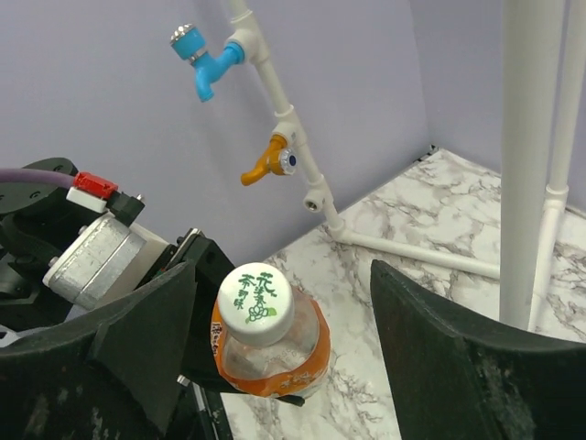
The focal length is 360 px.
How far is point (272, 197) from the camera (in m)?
0.795
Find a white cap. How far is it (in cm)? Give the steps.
Location: (255, 295)
Opposite edges: (241, 266), (272, 343)
Size in pixels = √((272 - 241)² + (343 - 266)²) = 83 px
True size ≈ 3.4 cm
Distance from the camera = focal length × true size / size in pixels = 360 × 3.4 / 83 = 14.7 cm
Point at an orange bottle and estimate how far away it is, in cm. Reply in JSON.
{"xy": [269, 329], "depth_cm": 13.9}
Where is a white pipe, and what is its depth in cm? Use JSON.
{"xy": [532, 22], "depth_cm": 16.2}
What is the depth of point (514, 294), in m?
0.303
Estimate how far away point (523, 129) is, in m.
0.199
